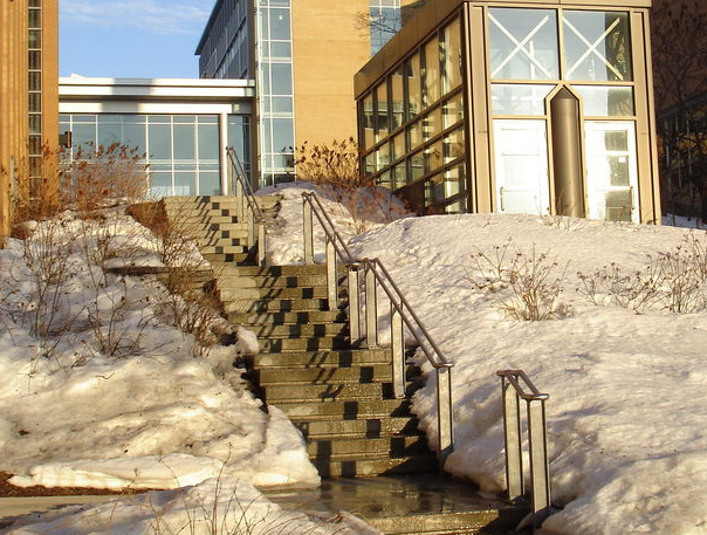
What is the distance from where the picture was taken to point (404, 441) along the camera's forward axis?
10662 mm

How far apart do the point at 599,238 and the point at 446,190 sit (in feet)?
17.9

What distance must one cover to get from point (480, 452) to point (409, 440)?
1228mm

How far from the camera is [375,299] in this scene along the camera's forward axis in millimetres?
12562

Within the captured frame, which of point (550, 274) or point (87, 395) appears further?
point (550, 274)

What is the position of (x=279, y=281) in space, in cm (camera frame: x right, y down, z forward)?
(-99, 18, 1433)

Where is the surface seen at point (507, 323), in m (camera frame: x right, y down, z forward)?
(1.78, 0.65, 12.28)

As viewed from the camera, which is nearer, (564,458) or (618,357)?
(564,458)

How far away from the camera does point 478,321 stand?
12452 millimetres

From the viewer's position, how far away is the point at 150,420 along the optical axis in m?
10.1

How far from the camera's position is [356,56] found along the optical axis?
53011mm

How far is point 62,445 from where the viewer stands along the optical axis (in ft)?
32.3

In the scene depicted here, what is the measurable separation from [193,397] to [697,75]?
81.4 feet

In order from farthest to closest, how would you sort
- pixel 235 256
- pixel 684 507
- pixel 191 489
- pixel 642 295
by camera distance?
pixel 235 256, pixel 642 295, pixel 684 507, pixel 191 489

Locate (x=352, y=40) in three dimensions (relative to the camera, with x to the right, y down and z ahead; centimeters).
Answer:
(-2, -1134, 5297)

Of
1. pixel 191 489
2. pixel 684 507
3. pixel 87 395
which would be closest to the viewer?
pixel 191 489

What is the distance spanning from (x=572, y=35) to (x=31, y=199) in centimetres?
1048

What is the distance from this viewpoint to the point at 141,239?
1566 cm

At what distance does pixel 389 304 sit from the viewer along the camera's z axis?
45.4 ft

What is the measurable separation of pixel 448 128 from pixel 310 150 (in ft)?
84.4

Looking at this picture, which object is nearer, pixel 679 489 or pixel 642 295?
pixel 679 489

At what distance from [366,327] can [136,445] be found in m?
3.68

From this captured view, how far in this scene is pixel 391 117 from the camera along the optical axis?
81.0ft
